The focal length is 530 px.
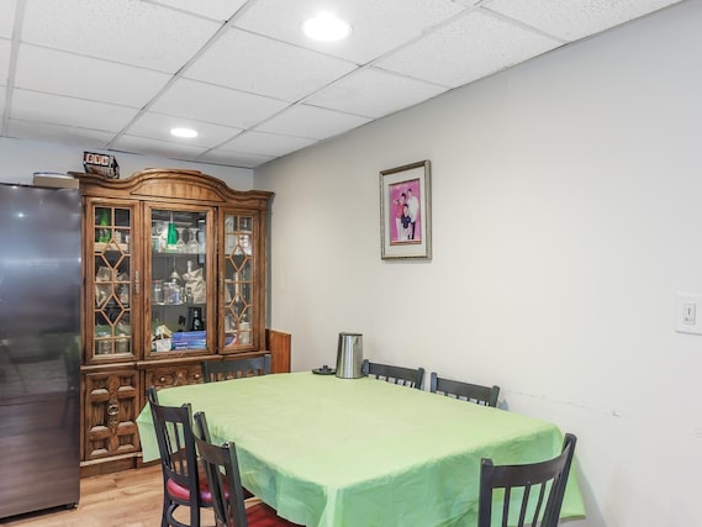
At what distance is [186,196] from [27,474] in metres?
2.01

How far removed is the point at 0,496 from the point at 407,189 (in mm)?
2813

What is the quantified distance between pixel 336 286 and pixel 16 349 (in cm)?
188

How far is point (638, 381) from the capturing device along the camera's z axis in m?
1.85

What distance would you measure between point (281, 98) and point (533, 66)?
4.06 feet

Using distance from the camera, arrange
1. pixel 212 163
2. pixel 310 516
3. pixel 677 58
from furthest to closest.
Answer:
pixel 212 163, pixel 677 58, pixel 310 516

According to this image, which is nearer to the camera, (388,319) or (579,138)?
(579,138)

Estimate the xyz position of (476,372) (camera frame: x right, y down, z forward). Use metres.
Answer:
(0.60, 0.52, 2.50)

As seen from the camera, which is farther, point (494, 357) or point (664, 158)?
point (494, 357)

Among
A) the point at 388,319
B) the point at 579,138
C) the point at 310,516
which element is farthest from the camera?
the point at 388,319

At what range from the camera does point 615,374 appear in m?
1.92

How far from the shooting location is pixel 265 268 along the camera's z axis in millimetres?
4351

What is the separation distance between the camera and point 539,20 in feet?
6.08

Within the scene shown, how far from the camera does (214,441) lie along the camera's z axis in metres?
2.08

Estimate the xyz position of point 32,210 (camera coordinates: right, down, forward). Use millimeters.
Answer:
(-1788, -298, 3014)

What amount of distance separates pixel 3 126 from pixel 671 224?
144 inches

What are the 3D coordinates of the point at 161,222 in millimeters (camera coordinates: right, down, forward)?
(-1405, -301, 3944)

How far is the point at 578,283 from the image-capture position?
2053 millimetres

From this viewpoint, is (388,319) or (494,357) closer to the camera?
(494,357)

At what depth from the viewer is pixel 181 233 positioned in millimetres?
4057

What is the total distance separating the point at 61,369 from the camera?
310cm

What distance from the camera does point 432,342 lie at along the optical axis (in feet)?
9.08

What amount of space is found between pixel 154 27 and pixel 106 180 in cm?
196
